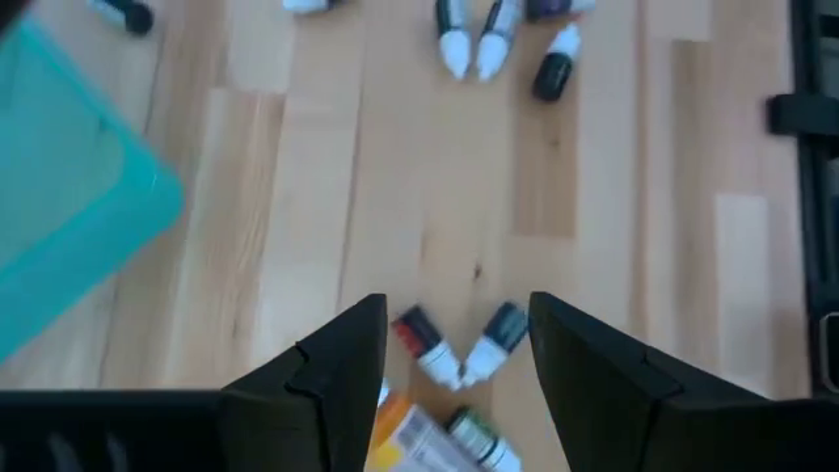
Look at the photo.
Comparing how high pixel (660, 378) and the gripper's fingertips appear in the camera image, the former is lower.
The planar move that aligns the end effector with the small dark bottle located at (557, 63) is 69 millimeters right and 68 millimeters up.
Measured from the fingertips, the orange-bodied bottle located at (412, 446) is 116 millimeters away.
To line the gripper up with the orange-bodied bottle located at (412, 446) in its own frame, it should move 15 millimeters left and 101 millimeters down.
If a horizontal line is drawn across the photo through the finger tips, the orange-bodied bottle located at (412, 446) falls below it.
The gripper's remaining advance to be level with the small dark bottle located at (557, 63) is 172 millimeters.
